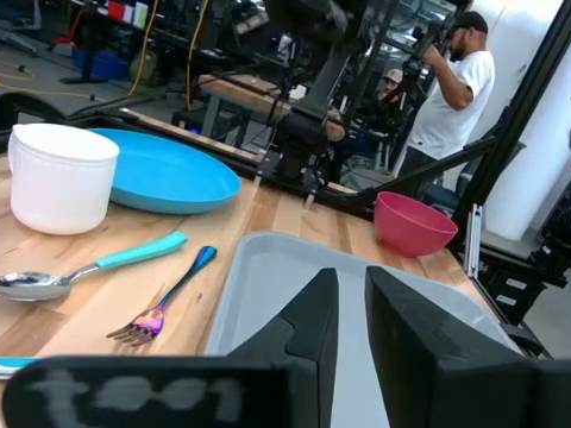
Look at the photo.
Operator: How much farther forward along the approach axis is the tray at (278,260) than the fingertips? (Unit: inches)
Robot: about 13.7 in
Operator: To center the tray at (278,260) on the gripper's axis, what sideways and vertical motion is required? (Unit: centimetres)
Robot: left: 6.5 cm, then down: 16.5 cm
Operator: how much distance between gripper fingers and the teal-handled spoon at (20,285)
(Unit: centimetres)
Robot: about 29.3 cm
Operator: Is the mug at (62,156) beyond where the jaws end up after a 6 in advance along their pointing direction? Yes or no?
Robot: yes
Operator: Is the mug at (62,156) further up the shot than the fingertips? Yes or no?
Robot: yes
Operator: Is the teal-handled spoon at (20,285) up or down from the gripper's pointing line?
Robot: down
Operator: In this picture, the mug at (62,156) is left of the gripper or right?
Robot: left
